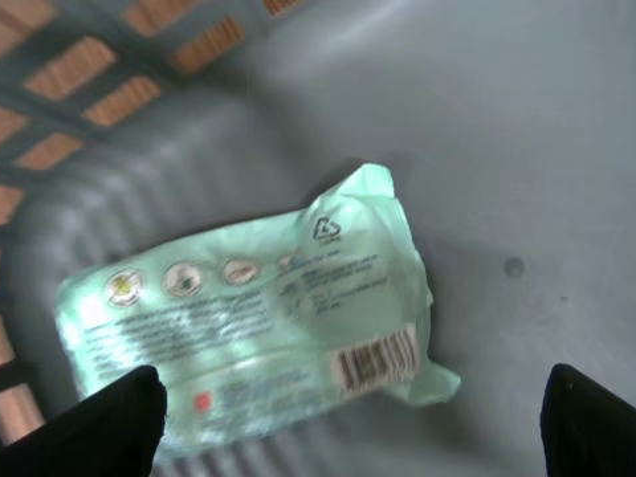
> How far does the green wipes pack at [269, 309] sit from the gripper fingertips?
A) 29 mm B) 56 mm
B) 56 mm
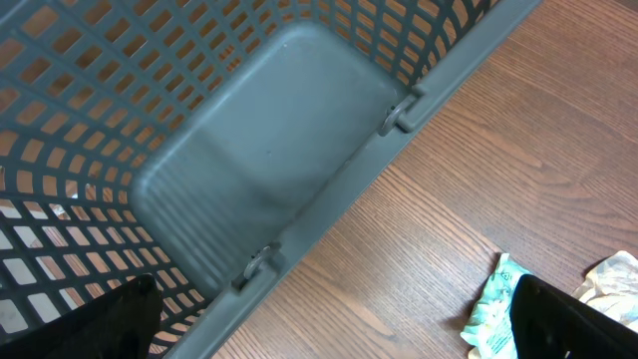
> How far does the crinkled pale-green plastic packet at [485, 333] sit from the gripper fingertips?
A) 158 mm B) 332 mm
B) 332 mm
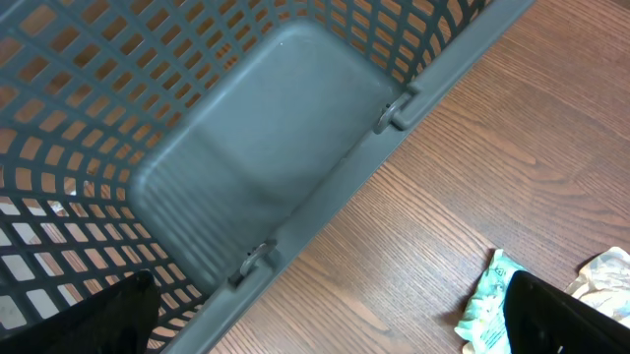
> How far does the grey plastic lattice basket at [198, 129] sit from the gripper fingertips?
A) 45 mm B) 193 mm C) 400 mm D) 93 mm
C) 400 mm
